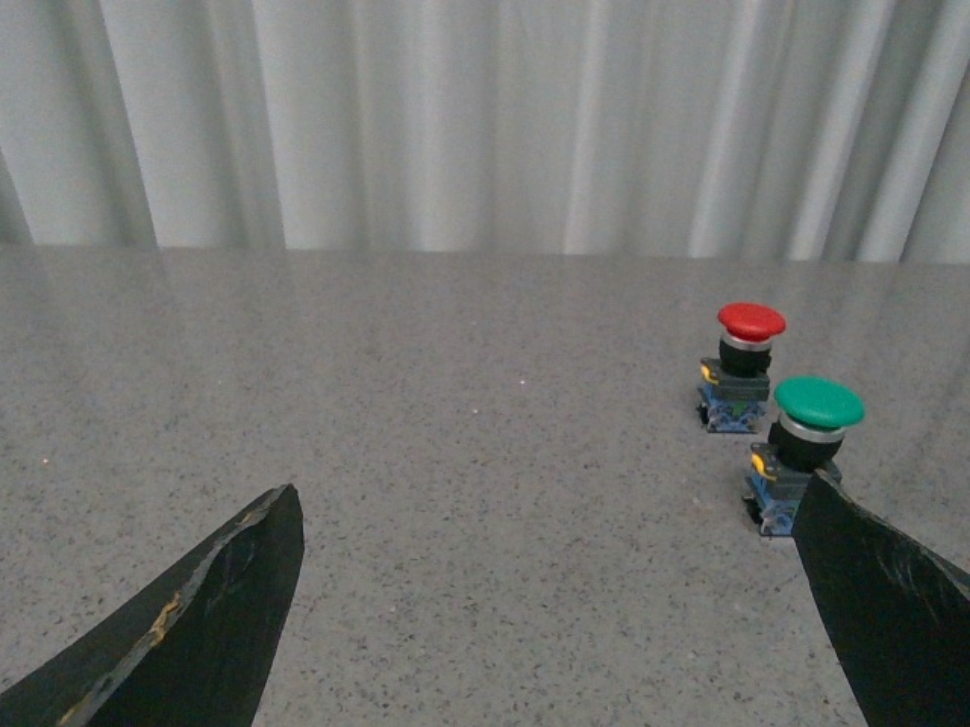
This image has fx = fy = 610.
how wide is the green button, more than 20 mm? Yes
